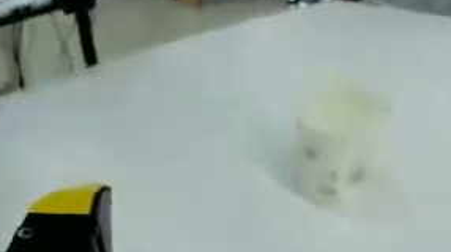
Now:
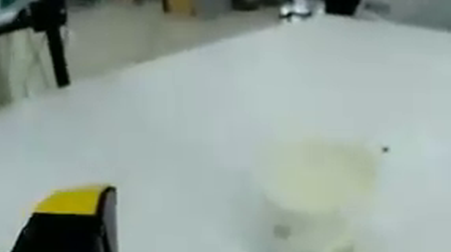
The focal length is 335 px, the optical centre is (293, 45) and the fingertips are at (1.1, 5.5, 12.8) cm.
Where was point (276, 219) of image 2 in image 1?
[306, 146]
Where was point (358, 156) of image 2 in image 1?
[367, 104]
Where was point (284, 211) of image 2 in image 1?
[310, 139]
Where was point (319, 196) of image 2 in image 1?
[339, 127]
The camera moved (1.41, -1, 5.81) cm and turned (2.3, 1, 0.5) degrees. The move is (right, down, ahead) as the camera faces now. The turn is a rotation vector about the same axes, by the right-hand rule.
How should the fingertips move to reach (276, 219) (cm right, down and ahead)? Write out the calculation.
Match in image 1: (306, 146)
Lens distortion: too large to triangulate
Estimated depth ~ 15.8 cm
Right of the camera ~ -0.9 cm
Down from the camera ~ 9.1 cm
Offset = (right, down, depth) - fingertips = (-0.9, 9.1, 15.8) - (1.1, 5.5, 12.8) = (-2.0, 3.6, 3.0) cm
Is that point where the fingertips would close? no
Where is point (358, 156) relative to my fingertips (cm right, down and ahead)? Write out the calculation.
Match in image 1: (367, 104)
Lens distortion: too large to triangulate
Estimated depth ~ 19.0 cm
Right of the camera ~ 3.9 cm
Down from the camera ~ 6.7 cm
Offset = (right, down, depth) - fingertips = (3.9, 6.7, 19.0) - (1.1, 5.5, 12.8) = (2.8, 1.2, 6.2) cm
Is that point where the fingertips would close? no
